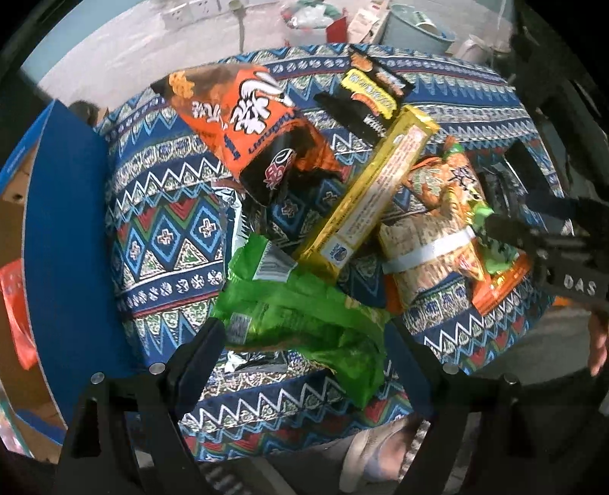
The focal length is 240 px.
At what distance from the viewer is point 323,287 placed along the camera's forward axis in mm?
128

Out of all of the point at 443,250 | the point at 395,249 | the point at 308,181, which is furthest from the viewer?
the point at 308,181

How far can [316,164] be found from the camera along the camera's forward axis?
0.556 feet

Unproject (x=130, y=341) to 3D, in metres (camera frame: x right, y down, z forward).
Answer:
(-0.165, 0.087, 0.164)

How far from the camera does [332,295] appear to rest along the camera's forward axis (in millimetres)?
126

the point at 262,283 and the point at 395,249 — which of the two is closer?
the point at 262,283

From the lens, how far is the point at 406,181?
0.198 metres

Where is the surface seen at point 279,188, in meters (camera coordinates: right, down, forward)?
(-0.014, -0.033, 0.129)

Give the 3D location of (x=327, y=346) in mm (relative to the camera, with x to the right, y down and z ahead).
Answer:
(13, 56, 124)

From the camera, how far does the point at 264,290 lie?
0.401 ft

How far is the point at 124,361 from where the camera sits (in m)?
0.150

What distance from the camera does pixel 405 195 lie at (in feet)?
0.691

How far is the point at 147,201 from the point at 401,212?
23.2 cm

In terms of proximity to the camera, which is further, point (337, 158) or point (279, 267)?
point (337, 158)

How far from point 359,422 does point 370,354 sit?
7.9 centimetres

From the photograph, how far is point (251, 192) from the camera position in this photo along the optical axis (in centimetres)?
13.9

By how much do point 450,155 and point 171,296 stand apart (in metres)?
0.266

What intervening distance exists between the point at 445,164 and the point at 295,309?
6.89 inches

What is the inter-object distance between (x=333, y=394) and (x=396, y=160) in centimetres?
19.6

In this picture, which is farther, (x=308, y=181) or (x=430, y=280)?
(x=308, y=181)

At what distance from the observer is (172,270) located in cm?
16.5

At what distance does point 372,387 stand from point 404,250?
0.313ft

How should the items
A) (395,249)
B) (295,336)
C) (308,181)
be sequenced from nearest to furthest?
(295,336) < (395,249) < (308,181)
